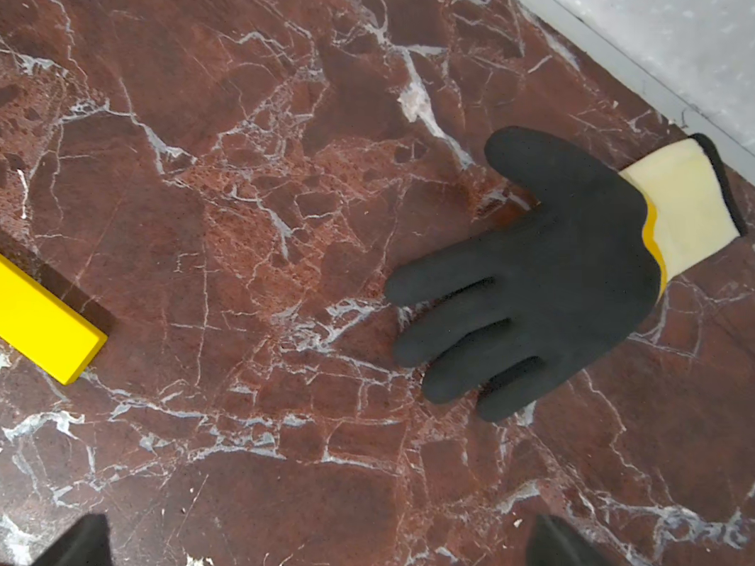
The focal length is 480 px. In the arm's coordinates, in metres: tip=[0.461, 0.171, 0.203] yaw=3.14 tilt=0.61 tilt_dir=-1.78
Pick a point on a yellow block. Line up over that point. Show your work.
Yellow block: pixel (16, 307)
Where the gripper would land: (273, 395)
Offset right in the picture ~ -0.140 m
Offset up in the picture ~ 0.046 m
Picture right, in the arm's axes = (cos(yaw), sin(yaw)) = (cos(3.14), sin(3.14)) = (-1.000, 0.002)
Picture up, in the arm's axes = (-sin(yaw), cos(yaw)) = (-0.002, -1.000)
Move = offset right * picture right + offset up * picture up = -0.140 * (-1.000, 0.002) + 0.046 * (-0.002, -1.000) = (0.140, -0.046) m
Goal = tip + move = (0.461, 0.171) + (0.140, -0.046) = (0.601, 0.125) m
Length of the move = sqrt(0.140**2 + (-0.046)**2) = 0.147 m
Lined up to begin with (within 0.02 m)? 0.147 >= 0.02, so no
